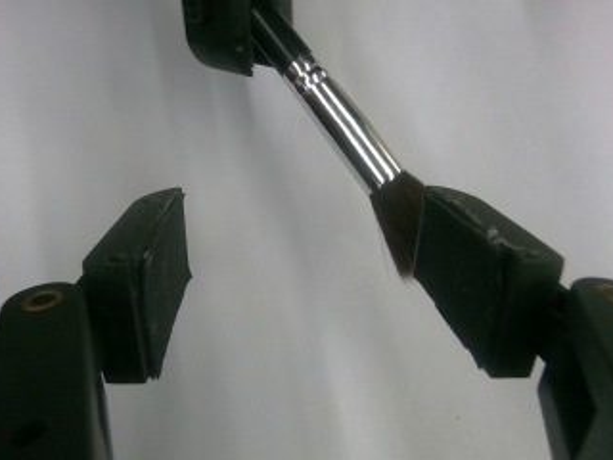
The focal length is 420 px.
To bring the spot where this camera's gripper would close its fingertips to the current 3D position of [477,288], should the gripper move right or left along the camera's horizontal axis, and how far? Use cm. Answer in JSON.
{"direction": "right", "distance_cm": 3.4}

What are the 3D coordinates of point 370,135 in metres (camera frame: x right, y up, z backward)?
(0.019, 0.028, -0.127)

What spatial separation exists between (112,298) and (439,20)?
20.5cm

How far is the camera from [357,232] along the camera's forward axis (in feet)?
0.63

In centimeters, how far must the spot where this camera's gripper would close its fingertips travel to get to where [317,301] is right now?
7.8

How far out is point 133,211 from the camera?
0.290 feet

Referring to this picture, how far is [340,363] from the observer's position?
184 millimetres

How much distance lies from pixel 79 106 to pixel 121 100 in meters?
0.02

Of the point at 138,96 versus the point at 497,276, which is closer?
the point at 497,276

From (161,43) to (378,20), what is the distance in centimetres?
10.6

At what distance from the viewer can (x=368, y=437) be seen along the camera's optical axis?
181 millimetres

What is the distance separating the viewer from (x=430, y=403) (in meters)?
0.18

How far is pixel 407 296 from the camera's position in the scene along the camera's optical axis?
0.19m

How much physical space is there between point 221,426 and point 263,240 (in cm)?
8.2

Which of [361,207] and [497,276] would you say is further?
[361,207]

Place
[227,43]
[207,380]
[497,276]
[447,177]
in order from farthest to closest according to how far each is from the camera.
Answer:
[447,177], [207,380], [227,43], [497,276]

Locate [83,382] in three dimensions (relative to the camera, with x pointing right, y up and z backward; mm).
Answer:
(-30, -20, -53)

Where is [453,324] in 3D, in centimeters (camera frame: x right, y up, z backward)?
(3.2, -2.1, -9.3)

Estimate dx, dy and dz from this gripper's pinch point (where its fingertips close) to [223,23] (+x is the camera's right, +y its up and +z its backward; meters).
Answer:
(-0.025, 0.069, -0.011)

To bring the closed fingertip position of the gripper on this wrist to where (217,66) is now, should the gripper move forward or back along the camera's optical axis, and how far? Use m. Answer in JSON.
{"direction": "forward", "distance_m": 0.025}

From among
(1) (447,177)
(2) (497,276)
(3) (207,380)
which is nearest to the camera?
(2) (497,276)

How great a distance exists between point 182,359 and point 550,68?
22.1 cm

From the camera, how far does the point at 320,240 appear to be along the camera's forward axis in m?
0.19

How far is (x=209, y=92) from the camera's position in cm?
19.4

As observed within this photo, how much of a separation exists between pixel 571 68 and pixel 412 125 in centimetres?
8.5

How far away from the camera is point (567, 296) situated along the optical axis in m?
0.07
